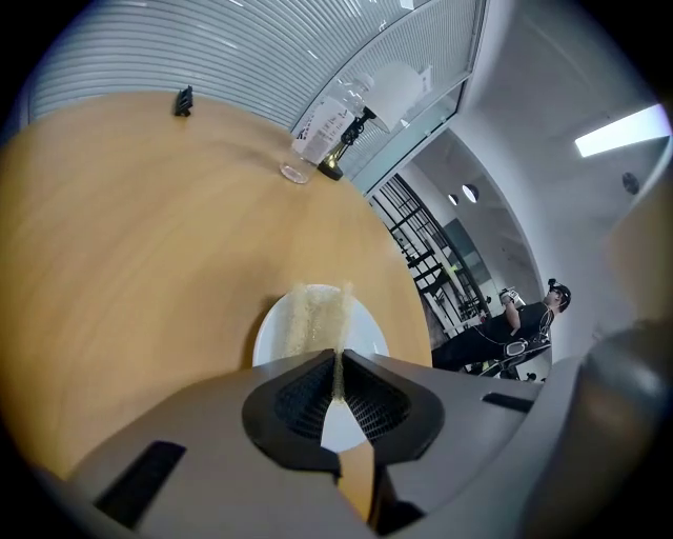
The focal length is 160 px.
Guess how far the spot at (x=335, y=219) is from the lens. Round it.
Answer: The spot at (x=335, y=219) has a depth from the camera of 32 centimeters.
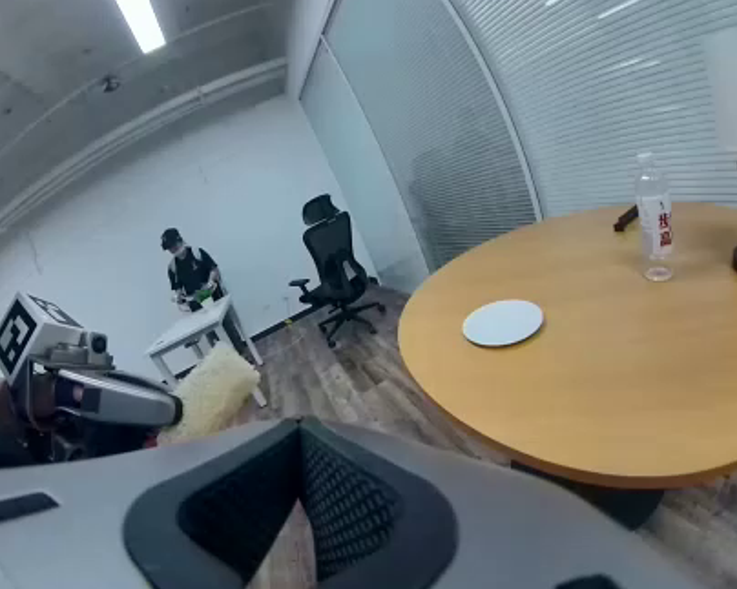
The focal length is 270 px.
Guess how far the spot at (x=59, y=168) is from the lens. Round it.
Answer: The spot at (x=59, y=168) has a depth from the camera of 173 centimeters.
